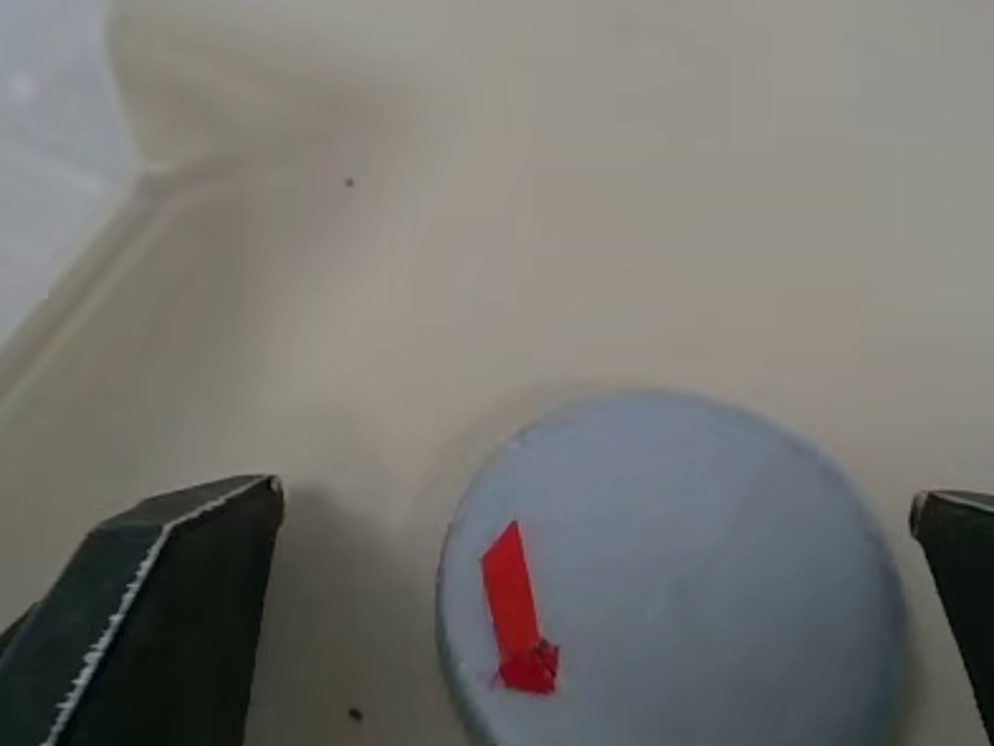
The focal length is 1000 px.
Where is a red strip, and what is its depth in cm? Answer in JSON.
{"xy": [524, 653], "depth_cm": 9.8}
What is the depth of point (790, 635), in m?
0.100
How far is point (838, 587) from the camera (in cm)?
10.3
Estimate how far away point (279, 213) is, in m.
0.138
